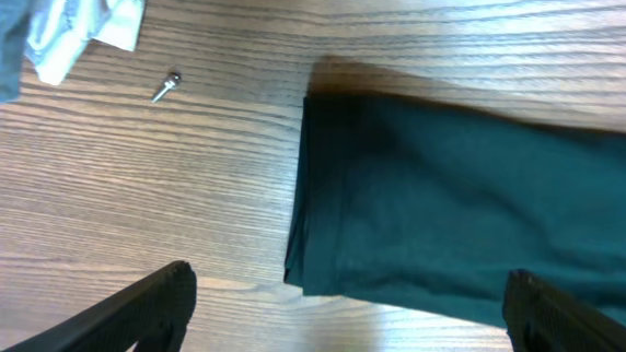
Which direction, left or right, aligns the end effector with the cloth at pixel (453, 195)?

right

How far must the end effector move forward until its tips are level with the cloth at pixel (453, 195)? In centimeters, please. Digits only.

10.9

